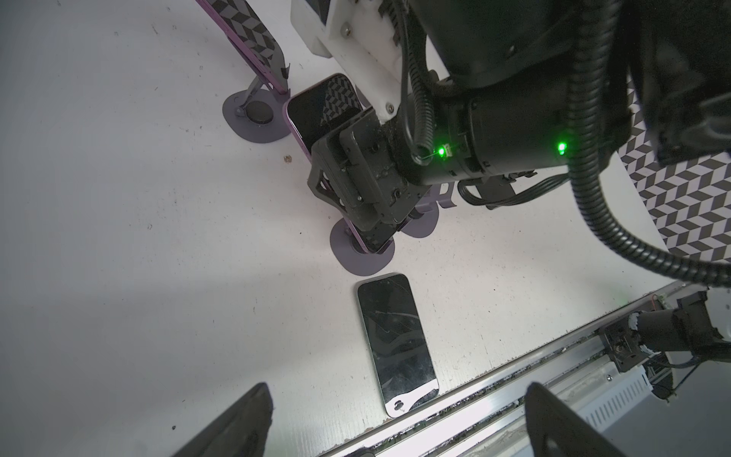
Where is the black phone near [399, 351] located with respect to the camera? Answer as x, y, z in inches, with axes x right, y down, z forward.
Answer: (0.6, 4.7, 12.2)
